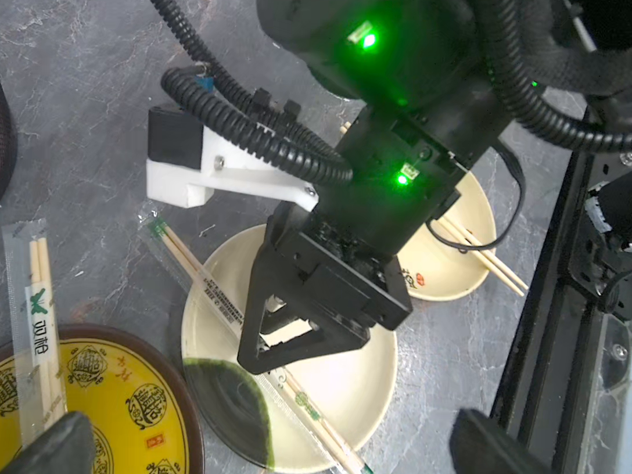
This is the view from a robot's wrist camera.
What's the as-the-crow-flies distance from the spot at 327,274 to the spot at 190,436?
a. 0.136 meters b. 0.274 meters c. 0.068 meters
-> a
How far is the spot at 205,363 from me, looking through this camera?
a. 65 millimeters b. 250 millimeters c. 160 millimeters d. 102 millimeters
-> b
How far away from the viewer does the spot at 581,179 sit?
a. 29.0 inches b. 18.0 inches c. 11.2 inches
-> b
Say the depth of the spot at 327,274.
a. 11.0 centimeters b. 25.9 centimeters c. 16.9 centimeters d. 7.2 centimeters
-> c
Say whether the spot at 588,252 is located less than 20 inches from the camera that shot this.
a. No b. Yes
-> b
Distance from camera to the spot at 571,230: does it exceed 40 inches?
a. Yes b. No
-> b
